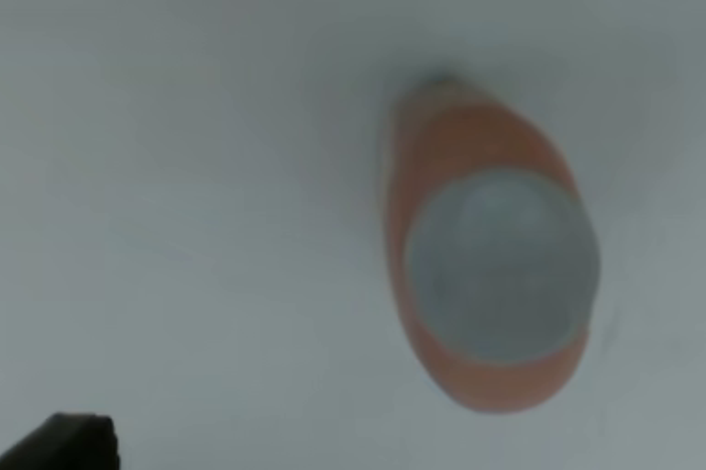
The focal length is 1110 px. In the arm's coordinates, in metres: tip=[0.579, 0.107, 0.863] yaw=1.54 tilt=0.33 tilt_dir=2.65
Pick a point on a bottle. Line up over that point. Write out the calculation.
Bottle: at (490, 237)
Where the gripper would land: (447, 340)
Error right in the image ≈ 0.007 m
Error up in the image ≈ 0.015 m
Image right, in the arm's axes = (cos(yaw), sin(yaw)) = (cos(1.54), sin(1.54)) = (0.031, 1.000)
Image up, in the arm's axes = (-sin(yaw), cos(yaw)) = (-1.000, 0.031)
Move = error right · image right + error up · image up = 0.007 · (0.031, 1.000) + 0.015 · (-1.000, 0.031) = (-0.015, 0.007) m
New position = tip + move = (0.579, 0.107) + (-0.015, 0.007) = (0.564, 0.114) m
Length of the move = √((-0.015)² + 0.007²) = 0.017 m
Lined up before the move (within 0.02 m)? 0.017 < 0.02, so yes
